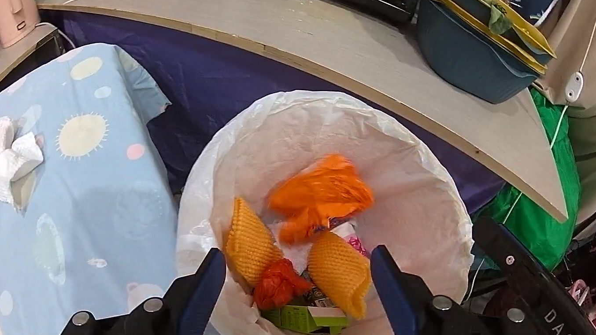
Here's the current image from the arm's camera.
Give an estimate of the overall length of the orange plastic bag at (323, 193). Report lengths in cm.

10.2 centimeters

